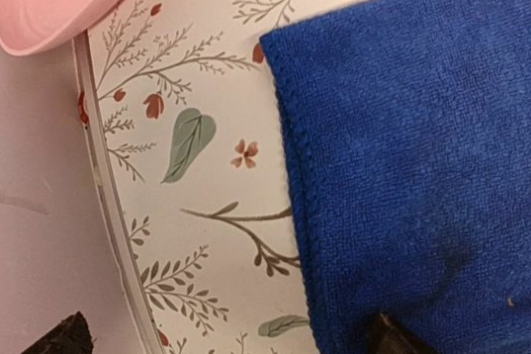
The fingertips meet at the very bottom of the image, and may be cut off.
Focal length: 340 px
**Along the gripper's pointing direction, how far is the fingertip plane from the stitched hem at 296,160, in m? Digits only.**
0.04

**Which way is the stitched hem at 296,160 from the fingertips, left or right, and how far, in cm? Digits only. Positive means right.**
2

